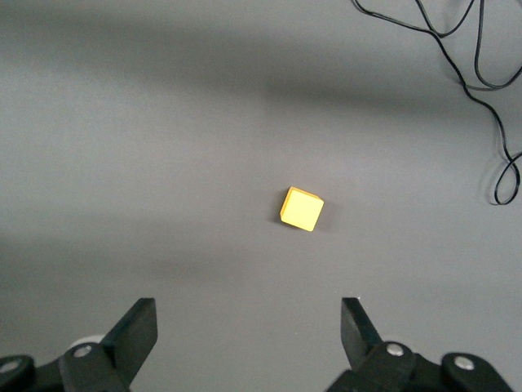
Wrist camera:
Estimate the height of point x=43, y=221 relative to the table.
0.0 centimeters
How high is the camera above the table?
51.2 centimeters
